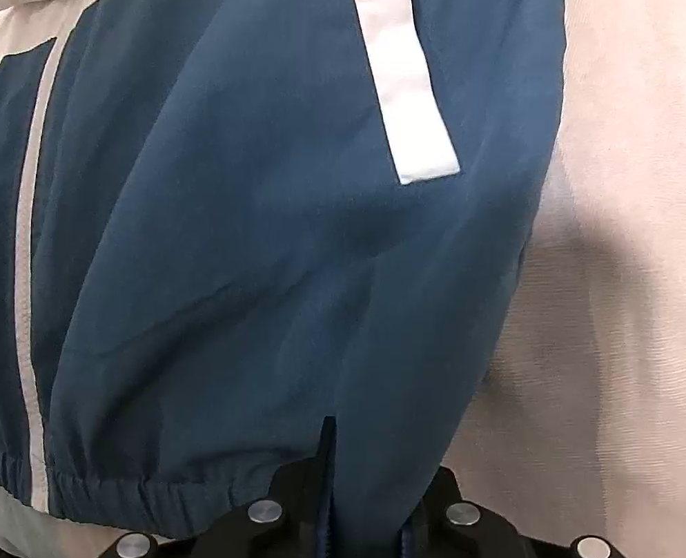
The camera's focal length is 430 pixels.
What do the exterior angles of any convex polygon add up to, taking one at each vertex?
360 degrees
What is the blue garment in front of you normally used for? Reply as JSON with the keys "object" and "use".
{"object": "jacket", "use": "worn over other clothes on the upper body for warmth or protection from the weather"}
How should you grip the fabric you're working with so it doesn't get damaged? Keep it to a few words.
Pinch a fold gently, without yanking.
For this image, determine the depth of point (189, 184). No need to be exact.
~11 cm
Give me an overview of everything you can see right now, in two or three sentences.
A dark blue garment with light trim and a white strip is spread over a pale, pinkish-beige fabric surface. At the bottom of the view, the black gripper jaws are around a fold of the blue cloth. A soft shadow falls on the pale fabric to the right.
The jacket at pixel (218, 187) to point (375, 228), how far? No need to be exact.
~5 cm
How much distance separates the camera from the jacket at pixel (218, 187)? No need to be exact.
~12 cm
